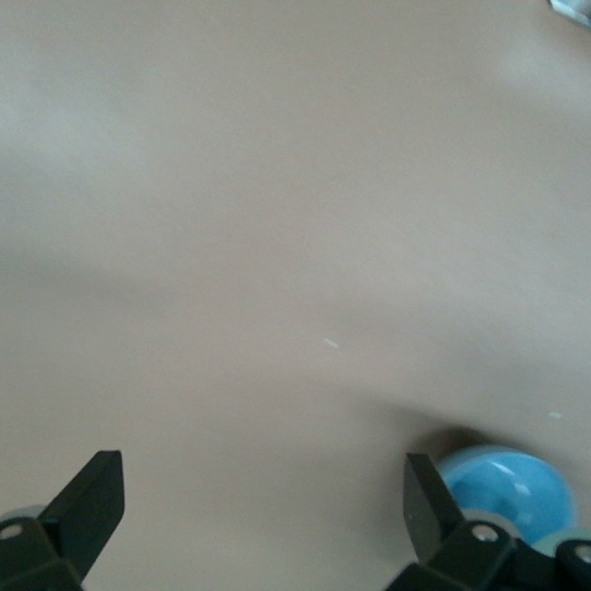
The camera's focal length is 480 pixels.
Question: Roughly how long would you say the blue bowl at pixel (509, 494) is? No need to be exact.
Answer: 5 inches

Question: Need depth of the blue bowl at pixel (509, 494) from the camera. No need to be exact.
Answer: 18 inches

